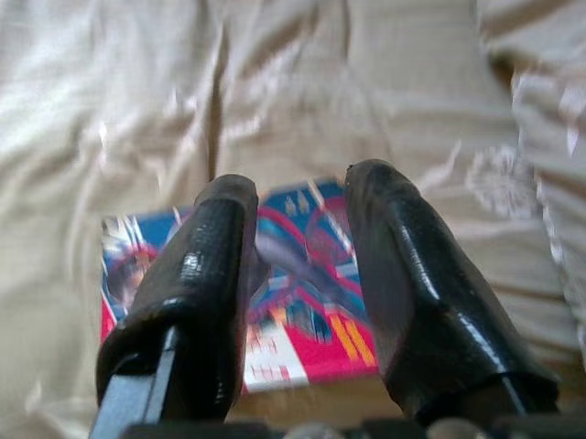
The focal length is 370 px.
Along the viewing direction, how far away is the comic book at (303, 294) in inches? Just the number.
=> 10.7
The spot at (431, 18): how much farther than the spot at (321, 204) in inches? Just the number.
=> 2.5
Could you estimate how far the spot at (97, 42) is from the camera in inches? Just the number.
=> 15.9
Straight-line distance, the comic book at (303, 294) to the spot at (321, 204) in inches? Just the number.
=> 2.9
i need the depth for the spot at (358, 132)
Report lengths in inches. Just the number.
=> 12.8
The spot at (106, 50) vs the spot at (372, 112): is the first one nearer the camera? Return a boolean.
=> False
Estimate how far from the lens the spot at (251, 129) is. Report lengths in inches. Just the number.
=> 13.4
Checking: how far is the spot at (358, 132) from the spot at (372, 112) in inches? Just the number.
=> 1.0
